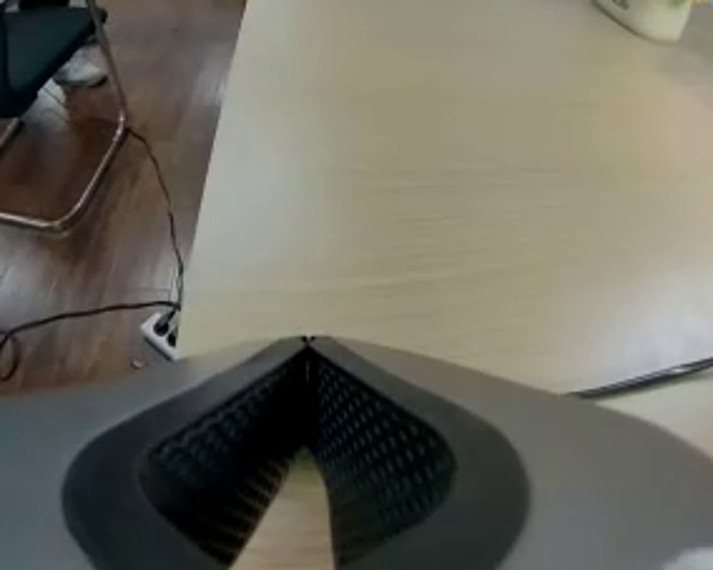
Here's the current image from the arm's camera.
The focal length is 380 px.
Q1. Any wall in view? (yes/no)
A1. no

Q2. Locate the counter and estimate the distance from the camera (millimetres). Don't guess: give "null" if it isn't shown.
A2. (470,151), 198 millimeters

